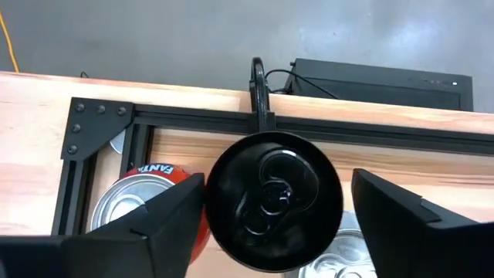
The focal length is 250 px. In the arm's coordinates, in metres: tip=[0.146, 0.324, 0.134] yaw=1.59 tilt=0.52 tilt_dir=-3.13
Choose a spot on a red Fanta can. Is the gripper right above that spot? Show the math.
Red Fanta can: pixel (158, 171)
Spot straight below the gripper: (271, 184)
Offset right in the image ≈ -0.060 m
Offset up in the image ≈ 0.007 m
Image right, in the arm's axes = (cos(yaw), sin(yaw)) = (cos(1.59), sin(1.59)) = (-0.019, 1.000)
Image up, in the arm's axes = (-sin(yaw), cos(yaw)) = (-1.000, -0.019)
Move = offset right × image right + offset up × image up = -0.060 × (-0.019, 1.000) + 0.007 × (-1.000, -0.019) = (-0.006, -0.060) m
Target = tip + move = (0.146, 0.324) + (-0.006, -0.060) = (0.140, 0.264) m
Length of the move = √((-0.006)² + (-0.060)²) = 0.060 m
Lined up (within 0.02 m)? 0.060 ≥ 0.02, so no
